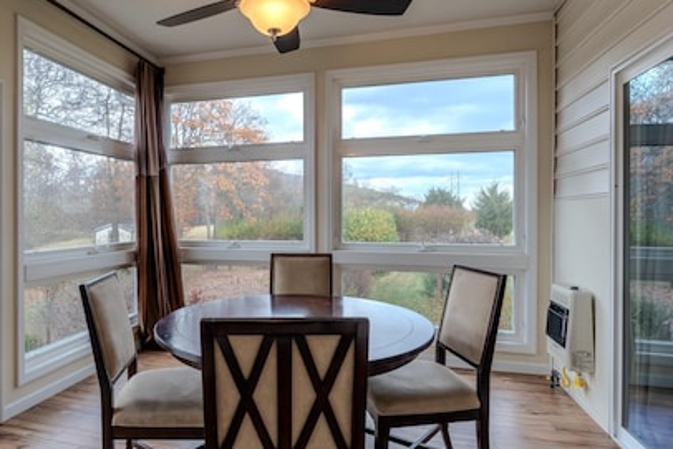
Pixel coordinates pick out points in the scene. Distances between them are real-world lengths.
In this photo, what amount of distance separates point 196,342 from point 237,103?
281 cm

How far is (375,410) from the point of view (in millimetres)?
1923

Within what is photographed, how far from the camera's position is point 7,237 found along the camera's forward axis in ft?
7.96

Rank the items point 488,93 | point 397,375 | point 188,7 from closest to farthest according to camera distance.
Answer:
point 397,375 < point 188,7 < point 488,93

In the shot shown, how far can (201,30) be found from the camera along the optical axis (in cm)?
346

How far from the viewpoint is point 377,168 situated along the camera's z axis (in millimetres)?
3888

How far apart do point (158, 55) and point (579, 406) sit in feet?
13.8

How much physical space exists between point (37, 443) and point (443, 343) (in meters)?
2.22

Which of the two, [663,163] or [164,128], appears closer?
[663,163]

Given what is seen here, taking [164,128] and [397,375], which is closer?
[397,375]

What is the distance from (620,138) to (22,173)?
339 cm

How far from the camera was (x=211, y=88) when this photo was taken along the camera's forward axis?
3.97 m

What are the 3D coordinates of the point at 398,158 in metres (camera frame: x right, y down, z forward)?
(0.48, -0.55, 3.85)

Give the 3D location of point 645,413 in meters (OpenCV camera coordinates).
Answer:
(1.48, 0.92, 2.51)

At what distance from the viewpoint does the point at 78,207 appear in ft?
10.2

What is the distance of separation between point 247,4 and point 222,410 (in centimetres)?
153

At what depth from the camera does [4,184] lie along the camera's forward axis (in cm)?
238

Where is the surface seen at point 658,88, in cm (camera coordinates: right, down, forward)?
(149, -64, 239)

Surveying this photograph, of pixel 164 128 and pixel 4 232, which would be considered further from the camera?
pixel 164 128

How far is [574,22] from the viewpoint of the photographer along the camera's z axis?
322cm

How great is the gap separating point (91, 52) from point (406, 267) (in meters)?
2.95

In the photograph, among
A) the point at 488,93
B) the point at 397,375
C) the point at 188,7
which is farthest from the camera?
the point at 488,93

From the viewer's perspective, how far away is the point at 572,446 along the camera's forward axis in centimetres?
262
